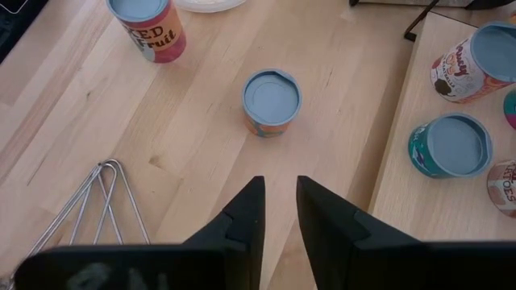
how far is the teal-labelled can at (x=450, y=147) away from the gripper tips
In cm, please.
approximately 23.4cm
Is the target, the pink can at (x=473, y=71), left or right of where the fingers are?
right
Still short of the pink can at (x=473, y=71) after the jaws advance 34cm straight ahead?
nope
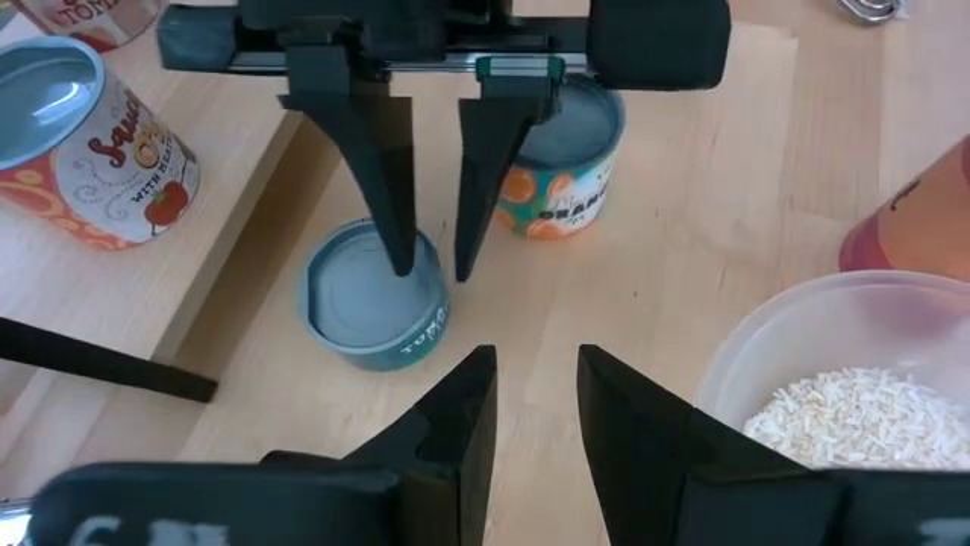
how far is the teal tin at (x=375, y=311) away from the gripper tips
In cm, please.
approximately 11.9cm
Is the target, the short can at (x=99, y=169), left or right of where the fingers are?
left
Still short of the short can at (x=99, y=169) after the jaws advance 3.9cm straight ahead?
yep
